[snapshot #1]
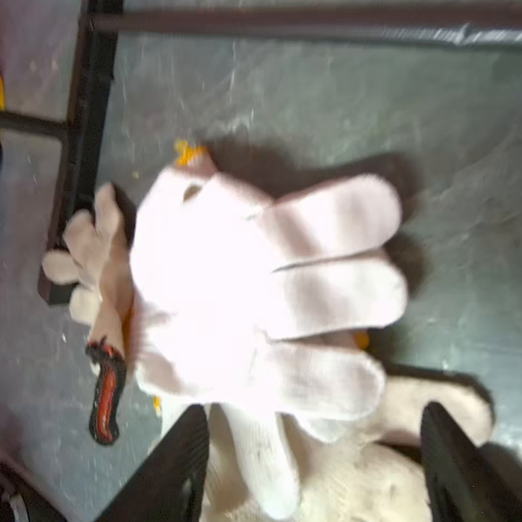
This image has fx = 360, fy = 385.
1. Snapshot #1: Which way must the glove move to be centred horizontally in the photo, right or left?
right
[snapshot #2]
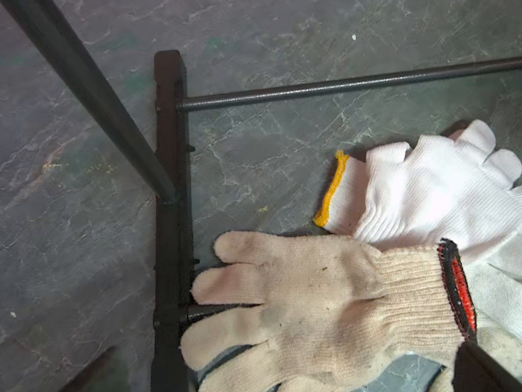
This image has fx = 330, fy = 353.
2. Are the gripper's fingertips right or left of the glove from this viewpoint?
left
